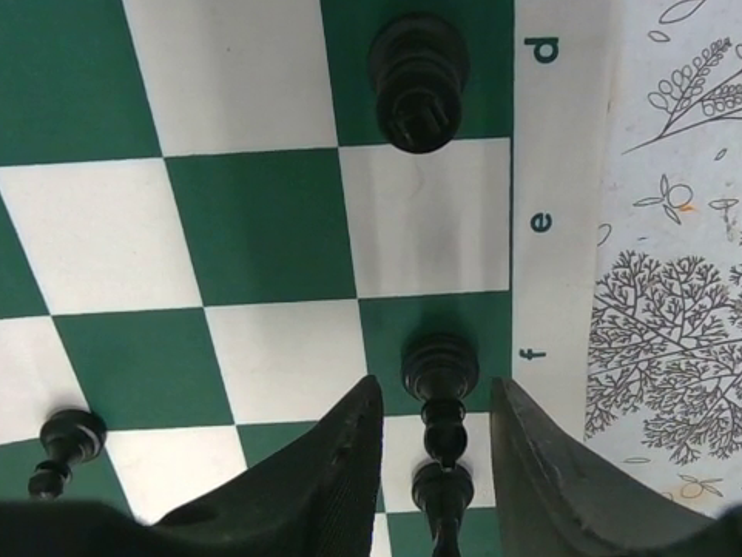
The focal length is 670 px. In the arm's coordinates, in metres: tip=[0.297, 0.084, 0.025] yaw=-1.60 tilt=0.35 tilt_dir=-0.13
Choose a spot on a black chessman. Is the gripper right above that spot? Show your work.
Black chessman: pixel (441, 366)
Spot straight below the gripper: (436, 357)
Offset right in the image ≈ 0.001 m
Offset up in the image ≈ -0.003 m
Image right, in the arm's axes = (cos(yaw), sin(yaw)) = (cos(-1.60), sin(-1.60)) = (-0.029, -1.000)
Image up, in the arm's axes = (-sin(yaw), cos(yaw)) = (1.000, -0.029)
Move = offset right × image right + offset up × image up = 0.001 × (-0.029, -1.000) + (-0.003) × (1.000, -0.029) = (-0.003, -0.001) m
Goal = tip + move = (0.297, 0.084) + (-0.003, -0.001) = (0.294, 0.083) m
Distance to move = √((-0.003)² + (-0.001)²) = 0.003 m
Lined up (within 0.02 m)? 0.003 < 0.02, so yes
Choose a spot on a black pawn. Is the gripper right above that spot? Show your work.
Black pawn: pixel (73, 434)
Spot straight below the gripper: (436, 357)
Offset right in the image ≈ -0.093 m
Offset up in the image ≈ -0.022 m
Image right, in the arm's axes = (cos(yaw), sin(yaw)) = (cos(-1.60), sin(-1.60)) = (-0.029, -1.000)
Image up, in the arm's axes = (-sin(yaw), cos(yaw)) = (1.000, -0.029)
Move = offset right × image right + offset up × image up = -0.093 × (-0.029, -1.000) + (-0.022) × (1.000, -0.029) = (-0.019, 0.094) m
Goal = tip + move = (0.297, 0.084) + (-0.019, 0.094) = (0.278, 0.178) m
Distance to move = √((-0.019)² + 0.094²) = 0.096 m
Lined up (within 0.02 m)? 0.096 ≥ 0.02, so no
